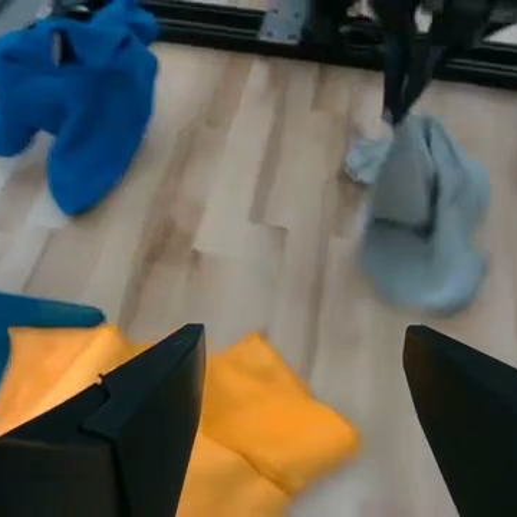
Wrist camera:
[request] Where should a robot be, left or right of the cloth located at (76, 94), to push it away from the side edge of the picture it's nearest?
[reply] left
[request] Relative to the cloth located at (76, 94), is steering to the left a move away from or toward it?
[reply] toward
